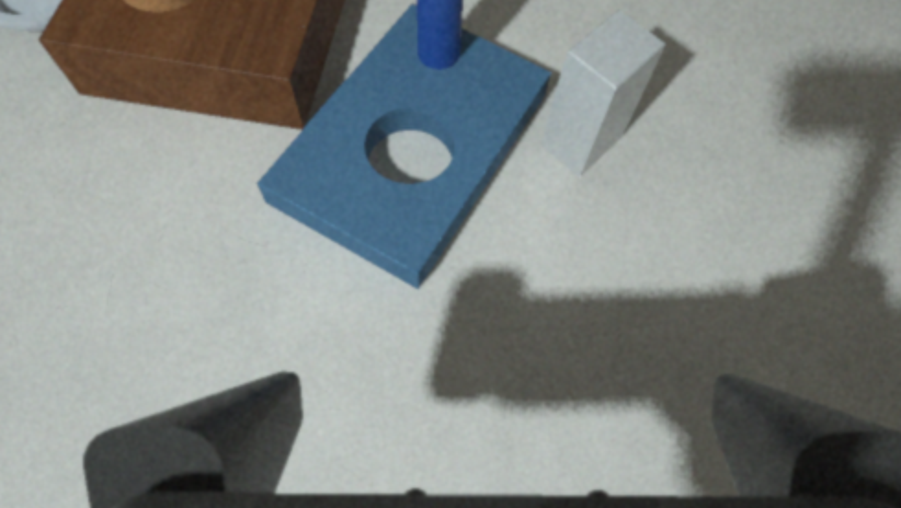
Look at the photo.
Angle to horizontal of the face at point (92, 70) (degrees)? 90
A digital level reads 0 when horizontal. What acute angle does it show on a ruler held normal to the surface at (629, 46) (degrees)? 90
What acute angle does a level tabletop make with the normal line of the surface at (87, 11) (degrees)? 90
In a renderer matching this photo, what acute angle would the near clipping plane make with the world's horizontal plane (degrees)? 23
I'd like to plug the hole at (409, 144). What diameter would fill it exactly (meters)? 0.04
